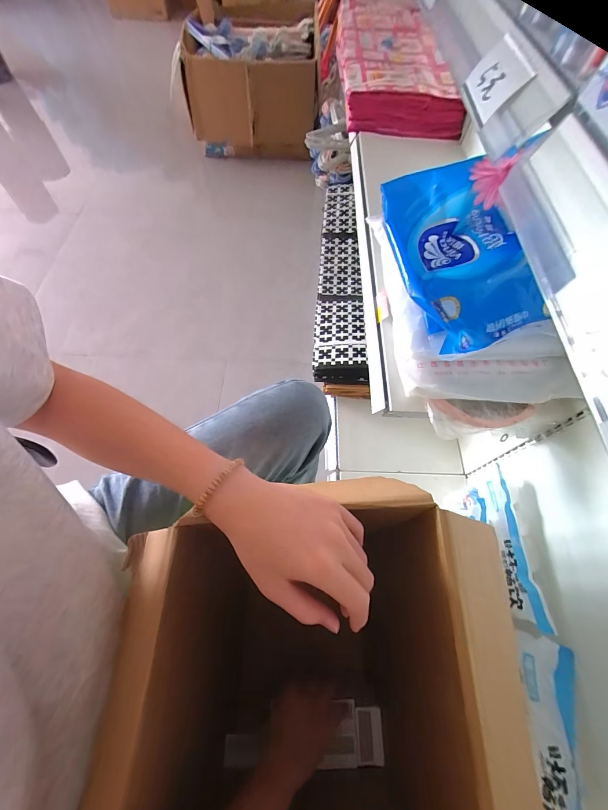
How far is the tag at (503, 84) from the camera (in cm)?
23.0
